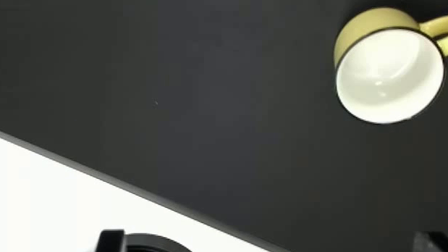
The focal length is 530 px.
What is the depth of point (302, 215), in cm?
70.3
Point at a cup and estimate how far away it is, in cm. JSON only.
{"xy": [392, 51], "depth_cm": 47.8}
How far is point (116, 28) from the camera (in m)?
0.603
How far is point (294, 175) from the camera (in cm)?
66.8
